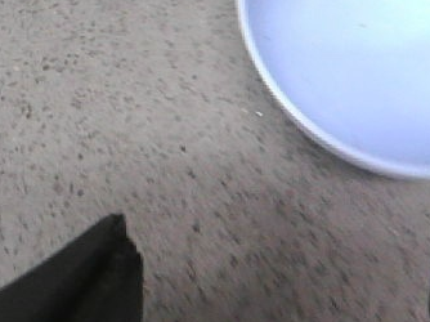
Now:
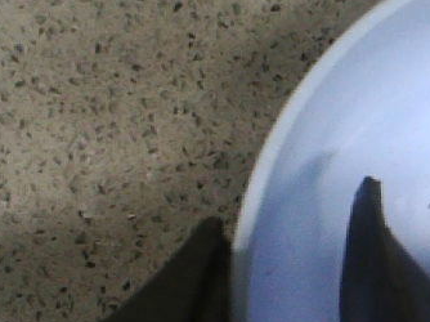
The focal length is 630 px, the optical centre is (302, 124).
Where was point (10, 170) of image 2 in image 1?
[129, 21]
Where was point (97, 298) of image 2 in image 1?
[180, 82]
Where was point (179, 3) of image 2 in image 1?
out of view
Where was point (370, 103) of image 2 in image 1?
out of view
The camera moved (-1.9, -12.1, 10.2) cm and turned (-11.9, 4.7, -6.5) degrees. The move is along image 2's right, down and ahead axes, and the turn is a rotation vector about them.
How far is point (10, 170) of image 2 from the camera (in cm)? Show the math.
In image 1: (129, 21)
Lens distortion: small
Corrected for the turn = (129, 21) rotated by (11.9, -4.7, 6.5) degrees = (81, -149)
Shift in y = -149 - 170 = -319 px
Pixels from centre = -149 - 124 = -273 px
Depth = (focal length × move down - pixels from centre × move ahead) / shift = (630 × (-12.1) - (-273) × 10.2) / (-319) = (-7623 - (-2784.6)) / (-319) = -4838.4 / (-319) = 15.2 cm
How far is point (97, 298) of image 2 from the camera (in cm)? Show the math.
In image 1: (180, 82)
Lens distortion: small
Corrected for the turn = (180, 82) rotated by (11.9, -4.7, 6.5) degrees = (133, -73)
Shift in y = -73 - 298 = -371 px
Pixels from centre = -73 - 124 = -197 px
Depth = (focal length × move down - pixels from centre × move ahead) / shift = (630 × (-12.1) - (-197) × 10.2) / (-371) = (-7623 - (-2009.4)) / (-371) = -5613.6 / (-371) = 15.1 cm
